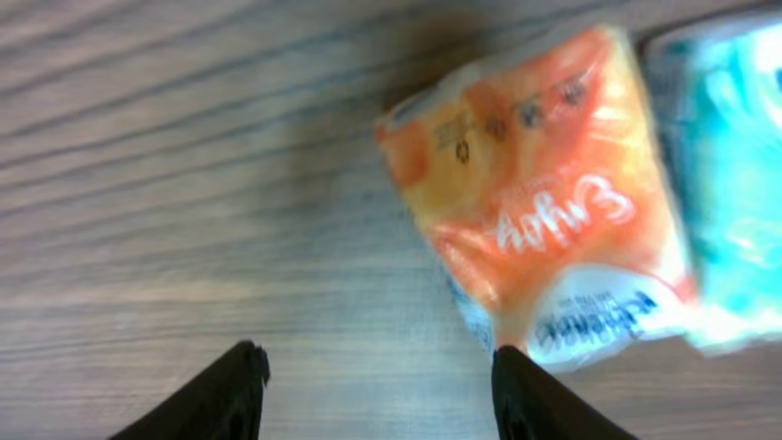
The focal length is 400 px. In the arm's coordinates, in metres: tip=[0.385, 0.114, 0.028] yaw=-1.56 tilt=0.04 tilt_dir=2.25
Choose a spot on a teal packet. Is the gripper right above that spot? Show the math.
Teal packet: at (733, 183)
Going straight down, the gripper lands at: (391, 275)
Offset right in the image ≈ 0.070 m
Offset up in the image ≈ 0.044 m
Image right, in the arm's axes = (cos(yaw), sin(yaw)) = (cos(-1.56), sin(-1.56)) = (0.011, -1.000)
Image up, in the arm's axes = (-sin(yaw), cos(yaw)) = (1.000, 0.011)
Move = offset right · image right + offset up · image up = 0.070 · (0.011, -1.000) + 0.044 · (1.000, 0.011) = (0.045, -0.070) m
New position = tip + move = (0.385, 0.114) + (0.045, -0.070) = (0.430, 0.044) m
Length of the move = √(0.045² + (-0.070)²) = 0.083 m
Lined up (within 0.02 m)? 0.083 ≥ 0.02, so no
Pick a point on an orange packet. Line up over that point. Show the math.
Orange packet: at (538, 208)
Going straight down, the gripper lands at: (391, 275)
Offset right in the image ≈ 0.032 m
Offset up in the image ≈ 0.039 m
Image right, in the arm's axes = (cos(yaw), sin(yaw)) = (cos(-1.56), sin(-1.56)) = (0.011, -1.000)
Image up, in the arm's axes = (-sin(yaw), cos(yaw)) = (1.000, 0.011)
Move = offset right · image right + offset up · image up = 0.032 · (0.011, -1.000) + 0.039 · (1.000, 0.011) = (0.039, -0.032) m
New position = tip + move = (0.385, 0.114) + (0.039, -0.032) = (0.424, 0.082) m
Length of the move = √(0.039² + (-0.032)²) = 0.050 m
Lined up before moving (within 0.02 m)? 0.050 ≥ 0.02, so no
